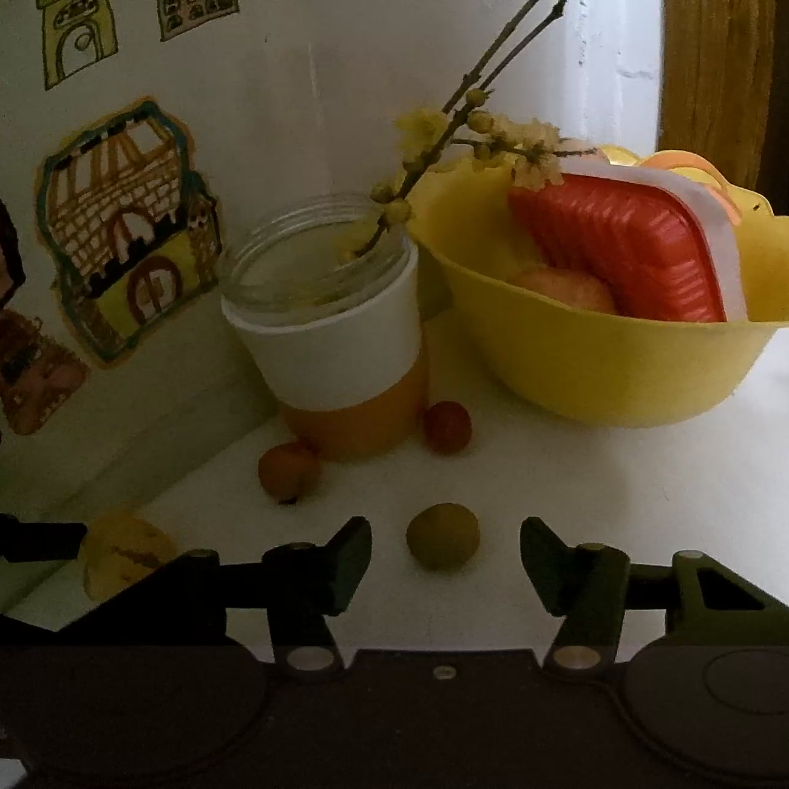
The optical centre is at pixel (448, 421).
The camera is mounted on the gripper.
Suppose the camera sits at the origin with axes x right, y down, z forward. Where, in cm, is the watermelon slice?
Answer: (7.1, -6.4, 16.3)
